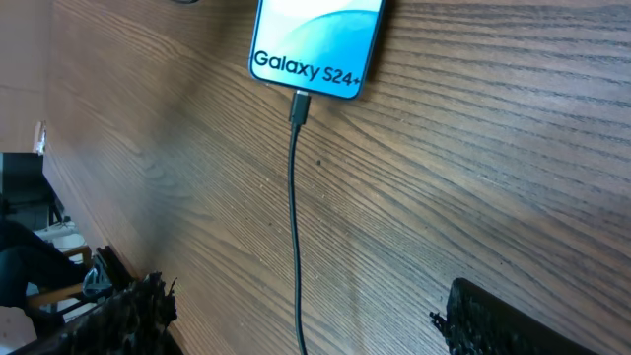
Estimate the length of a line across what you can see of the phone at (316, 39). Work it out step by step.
Real size ~ 8.4 cm
Opposite edges: (254, 27), (372, 51)
Size in pixels = sqrt((372 - 254)**2 + (51 - 27)**2) = 120 px
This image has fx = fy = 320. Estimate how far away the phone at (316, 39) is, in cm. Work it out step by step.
Depth = focal length * real size / size in pixels = 320 * 8.4 / 120 = 22.4 cm
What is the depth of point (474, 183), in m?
0.19
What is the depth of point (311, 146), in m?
0.27
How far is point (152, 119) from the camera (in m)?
0.43
